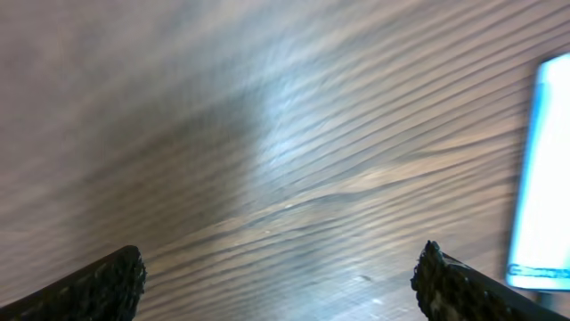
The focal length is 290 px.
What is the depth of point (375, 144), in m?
0.177
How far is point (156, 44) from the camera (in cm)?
15.2
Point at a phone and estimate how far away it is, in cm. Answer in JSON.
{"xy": [539, 253], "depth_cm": 19.5}
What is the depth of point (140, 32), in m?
0.150
